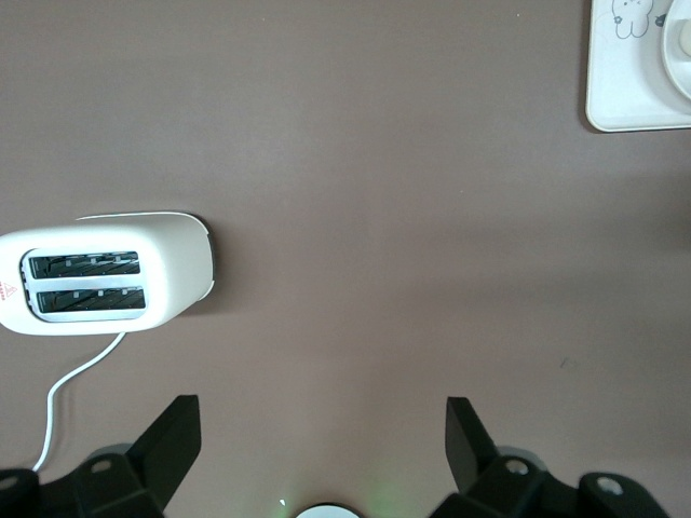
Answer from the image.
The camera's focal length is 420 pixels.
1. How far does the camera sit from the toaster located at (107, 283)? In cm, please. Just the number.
49.5
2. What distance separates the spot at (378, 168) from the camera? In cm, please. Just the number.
60.6
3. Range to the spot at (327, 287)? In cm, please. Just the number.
64.2
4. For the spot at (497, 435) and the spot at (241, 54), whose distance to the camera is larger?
spot at (497, 435)
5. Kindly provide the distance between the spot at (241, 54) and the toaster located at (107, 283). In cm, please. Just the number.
35.4
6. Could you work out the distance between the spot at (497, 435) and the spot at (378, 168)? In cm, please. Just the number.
47.3
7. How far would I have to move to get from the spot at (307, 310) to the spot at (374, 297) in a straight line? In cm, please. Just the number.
10.6
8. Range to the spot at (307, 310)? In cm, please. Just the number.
65.0
